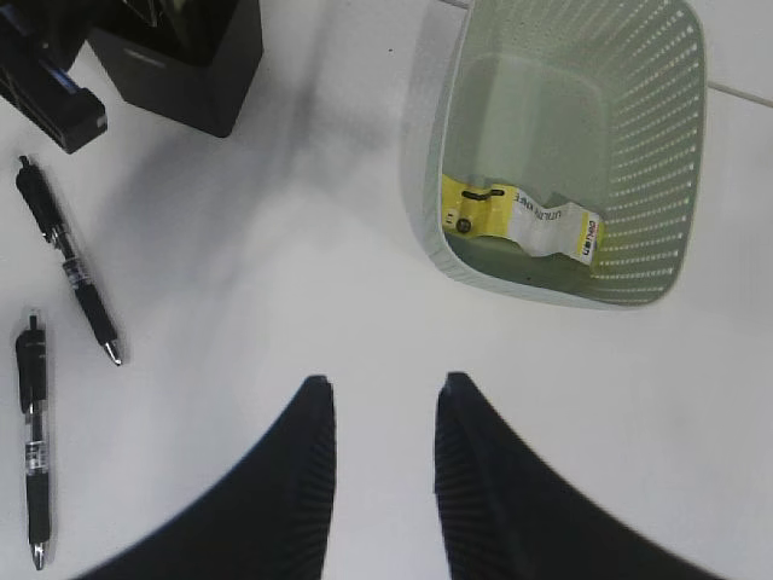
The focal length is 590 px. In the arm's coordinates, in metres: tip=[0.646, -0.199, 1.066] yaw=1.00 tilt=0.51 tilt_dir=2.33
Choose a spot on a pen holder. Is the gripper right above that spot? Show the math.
Pen holder: pixel (195, 91)
Where the gripper would land: (321, 331)
Offset right in the image ≈ -0.074 m
Offset up in the image ≈ 0.141 m
Image right, in the arm's axes = (cos(yaw), sin(yaw)) = (cos(1.00), sin(1.00)) = (0.540, 0.841)
Image up, in the arm's axes = (-sin(yaw), cos(yaw)) = (-0.841, 0.540)
Move = offset right × image right + offset up × image up = -0.074 × (0.540, 0.841) + 0.141 × (-0.841, 0.540) = (-0.159, 0.014) m
New position = tip + move = (0.646, -0.199) + (-0.159, 0.014) = (0.487, -0.185) m
Length of the move = √((-0.159)² + 0.014²) = 0.160 m
Lined up (within 0.02 m)? 0.160 ≥ 0.02, so no
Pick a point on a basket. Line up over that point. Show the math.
Basket: pixel (573, 102)
Where the gripper would land: (321, 331)
Offset right in the image ≈ 0.192 m
Offset up in the image ≈ 0.170 m
Image right, in the arm's axes = (cos(yaw), sin(yaw)) = (cos(1.00), sin(1.00)) = (0.540, 0.841)
Image up, in the arm's axes = (-sin(yaw), cos(yaw)) = (-0.841, 0.540)
Move = offset right × image right + offset up × image up = 0.192 × (0.540, 0.841) + 0.170 × (-0.841, 0.540) = (-0.039, 0.253) m
New position = tip + move = (0.646, -0.199) + (-0.039, 0.253) = (0.607, 0.054) m
Length of the move = √((-0.039)² + 0.253²) = 0.256 m
Already lined up (within 0.02 m)? 0.256 ≥ 0.02, so no
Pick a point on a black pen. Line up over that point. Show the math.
Black pen: pixel (30, 181)
Where the gripper would land: (321, 331)
Offset right in the image ≈ -0.180 m
Offset up in the image ≈ 0.097 m
Image right, in the arm's axes = (cos(yaw), sin(yaw)) = (cos(1.00), sin(1.00)) = (0.540, 0.841)
Image up, in the arm's axes = (-sin(yaw), cos(yaw)) = (-0.841, 0.540)
Move = offset right × image right + offset up × image up = -0.180 × (0.540, 0.841) + 0.097 × (-0.841, 0.540) = (-0.179, -0.099) m
New position = tip + move = (0.646, -0.199) + (-0.179, -0.099) = (0.467, -0.298) m
Length of the move = √((-0.179)² + (-0.099)²) = 0.205 m
Already lined up (within 0.02 m)? 0.205 ≥ 0.02, so no
